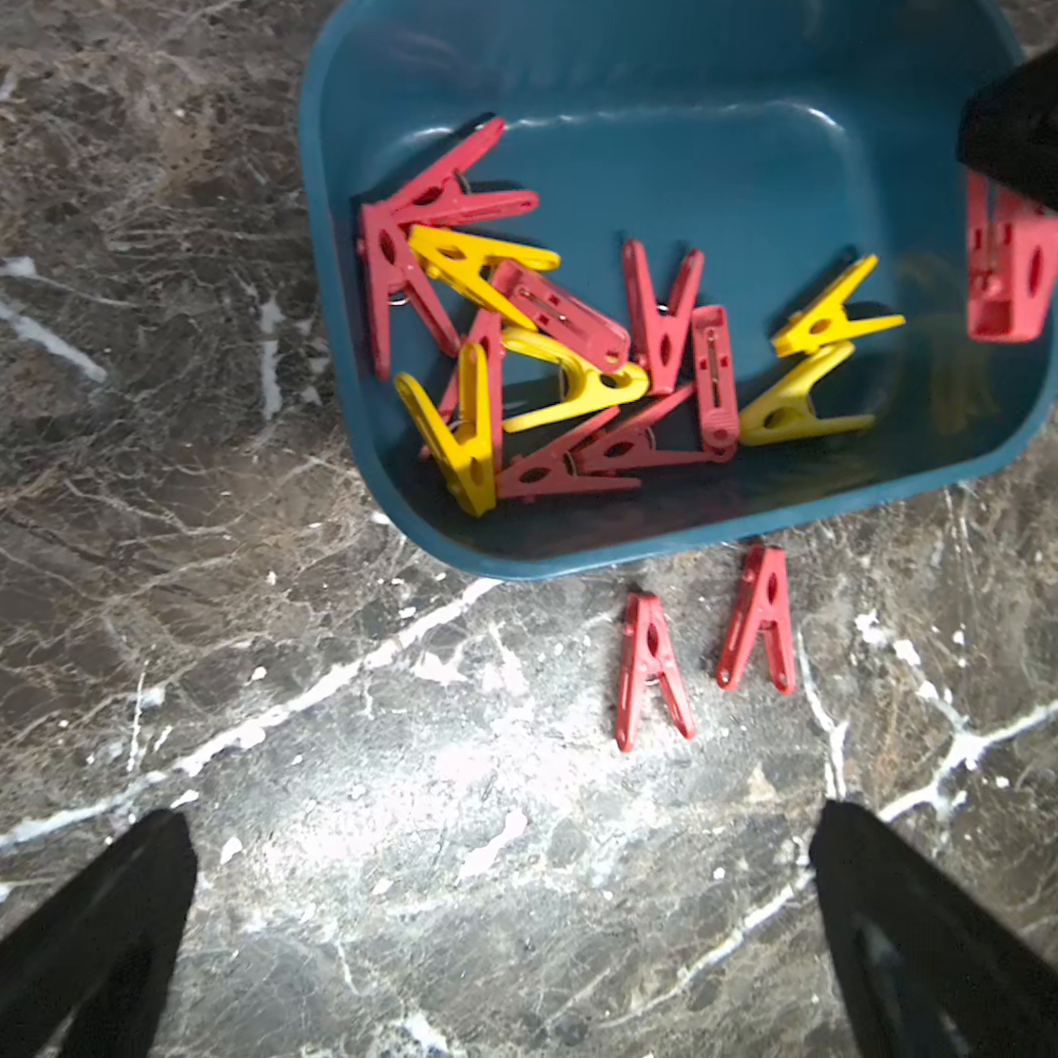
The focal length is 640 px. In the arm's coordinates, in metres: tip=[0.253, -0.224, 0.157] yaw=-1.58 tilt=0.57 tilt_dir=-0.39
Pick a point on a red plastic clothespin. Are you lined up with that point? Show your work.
Red plastic clothespin: pixel (1010, 272)
Spot straight below the gripper: (404, 639)
Error right in the picture ≈ 0.144 m
Error up in the picture ≈ 0.101 m
Picture right, in the arm's axes = (cos(yaw), sin(yaw)) = (cos(-1.58), sin(-1.58)) = (-0.009, -1.000)
Picture up, in the arm's axes = (-sin(yaw), cos(yaw)) = (1.000, -0.009)
Move = error right · picture right + error up · picture up = 0.144 · (-0.009, -1.000) + 0.101 · (1.000, -0.009) = (0.100, -0.145) m
New position = tip + move = (0.253, -0.224) + (0.100, -0.145) = (0.353, -0.369) m
Length of the move = √(0.100² + (-0.145)²) = 0.176 m
Lined up (within 0.02 m)? 0.176 ≥ 0.02, so no
